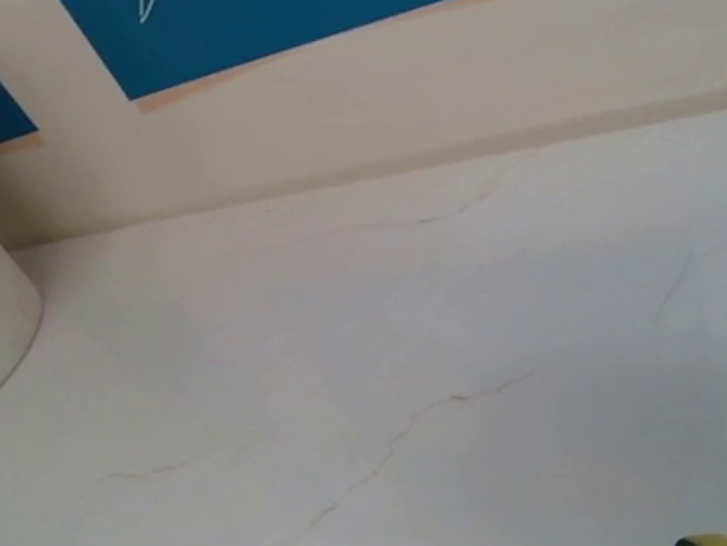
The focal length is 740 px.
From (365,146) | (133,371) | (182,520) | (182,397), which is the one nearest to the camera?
(182,520)

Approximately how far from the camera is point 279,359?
51.3 cm

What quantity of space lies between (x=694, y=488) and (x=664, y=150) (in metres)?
0.250

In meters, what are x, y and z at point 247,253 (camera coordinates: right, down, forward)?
(-0.100, -0.017, 0.627)

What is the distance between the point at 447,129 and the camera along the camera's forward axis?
586mm

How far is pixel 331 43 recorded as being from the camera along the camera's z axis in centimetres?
55.6

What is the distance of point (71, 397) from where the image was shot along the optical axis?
58.3 cm

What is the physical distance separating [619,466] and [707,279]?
125 mm

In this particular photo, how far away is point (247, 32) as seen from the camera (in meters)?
0.566

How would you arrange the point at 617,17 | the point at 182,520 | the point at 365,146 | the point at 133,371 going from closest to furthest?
the point at 182,520
the point at 617,17
the point at 133,371
the point at 365,146

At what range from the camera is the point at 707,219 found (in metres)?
0.452

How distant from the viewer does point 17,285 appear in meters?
0.660

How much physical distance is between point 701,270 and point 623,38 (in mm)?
170

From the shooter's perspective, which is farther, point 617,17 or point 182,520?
point 617,17

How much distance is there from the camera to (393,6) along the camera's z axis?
1.714 feet

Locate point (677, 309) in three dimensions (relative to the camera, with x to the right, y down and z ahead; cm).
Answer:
(16.9, 2.0, 41.5)

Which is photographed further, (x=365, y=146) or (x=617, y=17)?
(x=365, y=146)

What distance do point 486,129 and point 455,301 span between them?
161 millimetres

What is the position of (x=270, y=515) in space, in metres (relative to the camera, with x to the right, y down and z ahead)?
(-0.055, 0.142, 0.421)

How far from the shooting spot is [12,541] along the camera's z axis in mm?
488

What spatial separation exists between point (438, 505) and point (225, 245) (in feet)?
1.134

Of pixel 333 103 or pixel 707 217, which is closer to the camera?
pixel 707 217

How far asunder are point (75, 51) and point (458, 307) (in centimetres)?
39.9
